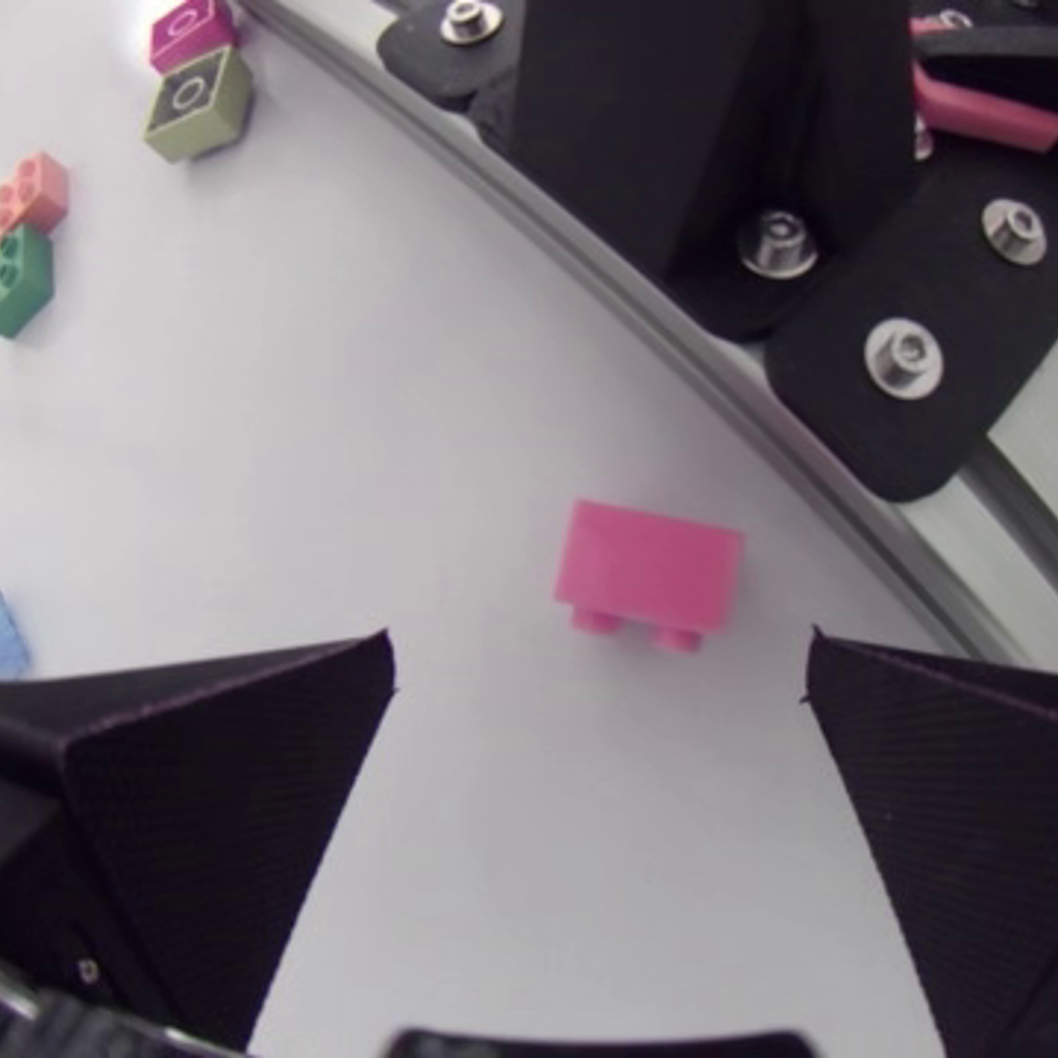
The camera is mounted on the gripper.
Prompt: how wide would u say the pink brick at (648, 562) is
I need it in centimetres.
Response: 2.0 centimetres

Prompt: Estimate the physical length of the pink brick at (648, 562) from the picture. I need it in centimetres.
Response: 3.2 centimetres

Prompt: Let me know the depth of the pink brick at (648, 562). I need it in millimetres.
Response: 119 millimetres

